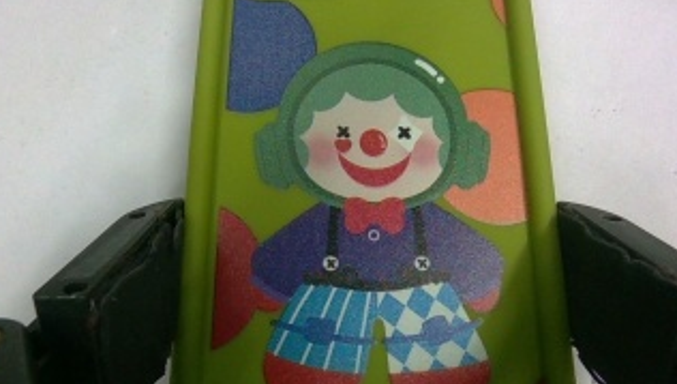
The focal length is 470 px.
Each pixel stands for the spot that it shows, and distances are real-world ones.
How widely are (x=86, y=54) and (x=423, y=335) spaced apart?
110 millimetres

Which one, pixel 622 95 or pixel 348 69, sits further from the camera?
pixel 622 95

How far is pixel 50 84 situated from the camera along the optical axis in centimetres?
11.9

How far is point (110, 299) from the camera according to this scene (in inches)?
2.30

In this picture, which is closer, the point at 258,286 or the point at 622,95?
the point at 258,286

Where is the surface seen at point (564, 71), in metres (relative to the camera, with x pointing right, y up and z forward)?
(0.056, 0.030, 0.118)

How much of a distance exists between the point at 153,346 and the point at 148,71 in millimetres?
77

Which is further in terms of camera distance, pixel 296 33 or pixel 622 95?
pixel 622 95

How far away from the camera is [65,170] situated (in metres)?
0.112

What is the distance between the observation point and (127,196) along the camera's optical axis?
0.109 meters

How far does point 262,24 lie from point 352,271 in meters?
0.052

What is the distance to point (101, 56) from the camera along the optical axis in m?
0.122

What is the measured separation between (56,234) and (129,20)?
0.060m

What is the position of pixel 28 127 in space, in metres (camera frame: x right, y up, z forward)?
(-0.078, 0.016, 0.115)

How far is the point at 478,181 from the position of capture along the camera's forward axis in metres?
0.085

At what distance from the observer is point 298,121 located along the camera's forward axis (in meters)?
0.088

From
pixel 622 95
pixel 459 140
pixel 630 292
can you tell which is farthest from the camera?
pixel 622 95

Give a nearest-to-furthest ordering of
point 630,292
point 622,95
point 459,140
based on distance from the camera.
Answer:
point 630,292 → point 459,140 → point 622,95

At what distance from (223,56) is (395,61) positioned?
1.31 inches

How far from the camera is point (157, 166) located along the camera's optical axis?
11.2cm

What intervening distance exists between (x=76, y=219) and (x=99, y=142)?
0.79 inches

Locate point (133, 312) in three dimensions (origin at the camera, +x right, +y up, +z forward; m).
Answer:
(-0.029, -0.017, 0.065)

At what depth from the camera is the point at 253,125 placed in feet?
0.287
